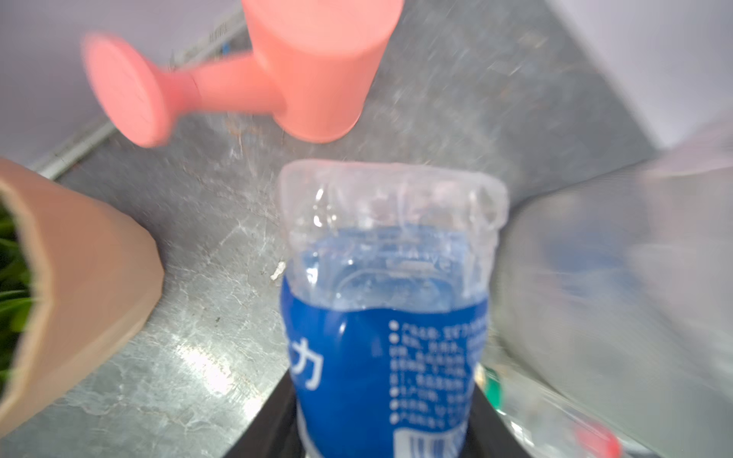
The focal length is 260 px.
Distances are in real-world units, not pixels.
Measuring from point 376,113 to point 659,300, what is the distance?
0.837ft

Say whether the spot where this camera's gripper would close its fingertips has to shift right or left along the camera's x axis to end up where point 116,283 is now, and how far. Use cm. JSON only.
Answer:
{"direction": "left", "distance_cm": 14.0}

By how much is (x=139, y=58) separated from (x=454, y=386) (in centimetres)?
16.2

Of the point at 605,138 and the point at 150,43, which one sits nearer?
the point at 150,43

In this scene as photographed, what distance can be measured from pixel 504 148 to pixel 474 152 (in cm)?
4.3

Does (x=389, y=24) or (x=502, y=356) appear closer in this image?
(x=389, y=24)

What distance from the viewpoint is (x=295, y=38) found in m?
0.138

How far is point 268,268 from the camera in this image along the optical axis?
9.18 inches

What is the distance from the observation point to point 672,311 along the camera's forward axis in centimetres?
14.7

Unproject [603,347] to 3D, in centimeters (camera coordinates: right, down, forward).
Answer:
(17.1, 8.4, 19.0)

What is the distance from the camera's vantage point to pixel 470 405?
6.0 cm

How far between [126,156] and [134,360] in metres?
0.154

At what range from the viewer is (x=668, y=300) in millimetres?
148

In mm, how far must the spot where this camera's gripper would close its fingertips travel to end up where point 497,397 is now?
195

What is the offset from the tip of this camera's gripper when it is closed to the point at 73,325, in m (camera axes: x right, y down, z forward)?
(-0.129, -0.010, 0.018)

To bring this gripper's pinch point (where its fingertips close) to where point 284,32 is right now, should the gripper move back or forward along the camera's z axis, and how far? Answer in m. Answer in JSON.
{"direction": "forward", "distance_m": 0.043}

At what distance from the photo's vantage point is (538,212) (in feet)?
0.872

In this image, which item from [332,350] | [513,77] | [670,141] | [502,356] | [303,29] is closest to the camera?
[332,350]

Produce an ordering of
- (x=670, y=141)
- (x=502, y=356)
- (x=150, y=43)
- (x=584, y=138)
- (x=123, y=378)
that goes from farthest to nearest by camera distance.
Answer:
(x=670, y=141)
(x=584, y=138)
(x=502, y=356)
(x=150, y=43)
(x=123, y=378)

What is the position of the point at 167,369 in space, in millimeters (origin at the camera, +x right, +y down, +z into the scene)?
(-164, 108, 208)

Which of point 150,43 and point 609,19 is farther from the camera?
point 609,19

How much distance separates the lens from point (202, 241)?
0.726ft

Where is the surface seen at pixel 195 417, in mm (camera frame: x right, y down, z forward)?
(-143, 146, 209)

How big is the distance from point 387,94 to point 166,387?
0.320 meters

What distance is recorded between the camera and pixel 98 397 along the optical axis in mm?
195

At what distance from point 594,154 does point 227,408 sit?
0.503 m

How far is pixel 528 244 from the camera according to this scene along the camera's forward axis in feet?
0.835
